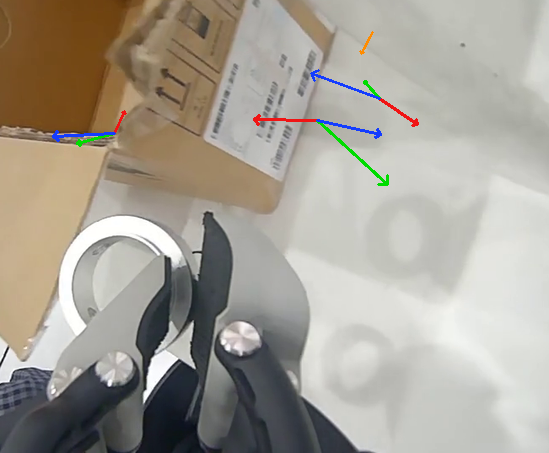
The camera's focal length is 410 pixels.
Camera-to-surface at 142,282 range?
Estimated at 11 centimetres.

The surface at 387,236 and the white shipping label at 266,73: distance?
Straight line: 13 centimetres.

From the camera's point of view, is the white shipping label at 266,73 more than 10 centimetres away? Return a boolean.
True

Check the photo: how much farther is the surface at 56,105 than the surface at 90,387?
Around 37 centimetres deeper.

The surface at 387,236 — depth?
The surface at 387,236 sits about 28 centimetres away.

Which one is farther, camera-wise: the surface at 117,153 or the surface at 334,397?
I think the surface at 334,397.

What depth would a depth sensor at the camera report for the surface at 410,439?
About 25 centimetres.

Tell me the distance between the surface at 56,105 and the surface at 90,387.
Close to 47 centimetres.

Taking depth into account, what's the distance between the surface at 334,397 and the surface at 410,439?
Close to 5 centimetres.

